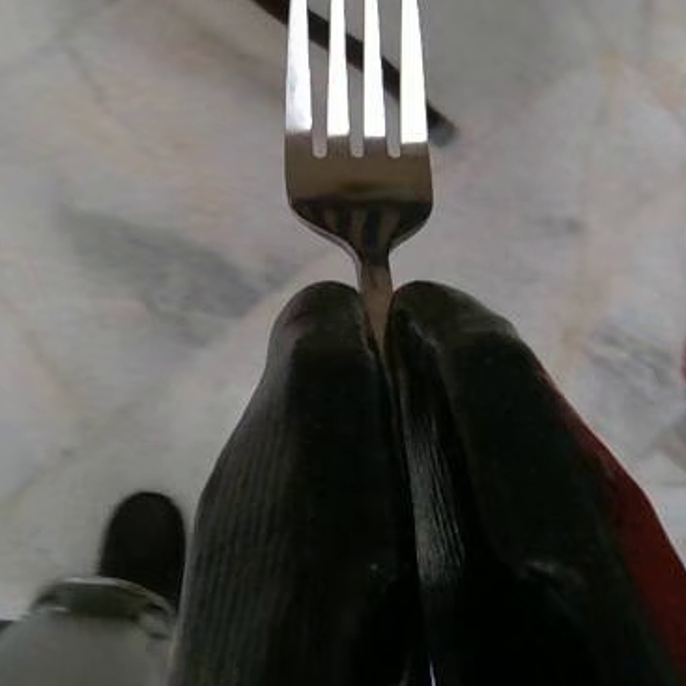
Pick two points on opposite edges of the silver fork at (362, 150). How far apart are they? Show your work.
Actual span ~ 2.2 cm
Edge pixels: (284, 157), (426, 146)
Span in the image = sqrt((426 - 284)**2 + (157 - 146)**2) = 142 px
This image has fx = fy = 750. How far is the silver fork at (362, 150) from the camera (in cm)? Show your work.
Depth = focal length * actual span / span in the image = 750 * 2.2 / 142 = 11.6 cm
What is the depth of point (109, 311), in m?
0.67
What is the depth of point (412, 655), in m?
0.06
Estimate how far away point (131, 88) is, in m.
0.72
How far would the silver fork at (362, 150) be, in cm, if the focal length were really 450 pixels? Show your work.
Depth = focal length * actual span / span in the image = 450 * 2.2 / 142 = 7.0 cm
